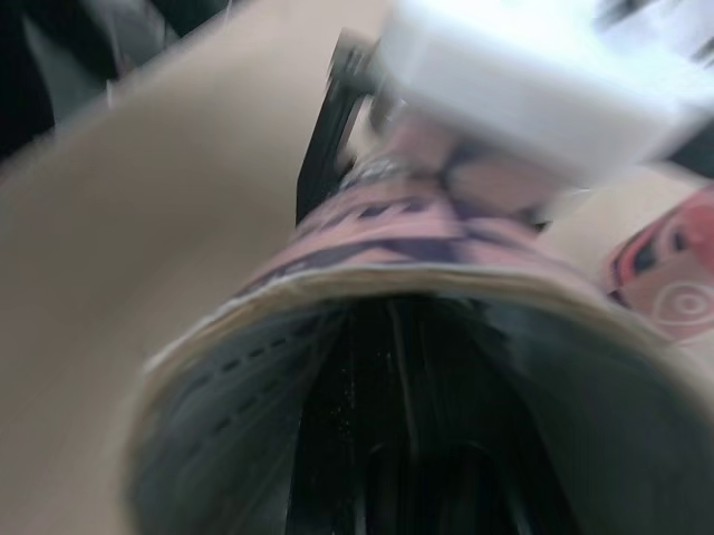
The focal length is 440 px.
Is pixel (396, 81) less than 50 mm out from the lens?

No

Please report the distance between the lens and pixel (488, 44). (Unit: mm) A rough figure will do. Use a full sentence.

Relative to the camera, pixel (488, 44) sits at a depth of 62 mm.

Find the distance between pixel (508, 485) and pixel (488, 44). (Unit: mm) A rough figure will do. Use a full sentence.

The distance separating pixel (508, 485) and pixel (488, 44) is roughly 59 mm.

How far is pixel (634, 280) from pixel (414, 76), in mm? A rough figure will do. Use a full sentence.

distance from pixel (634, 280) to pixel (414, 76) is roughly 231 mm

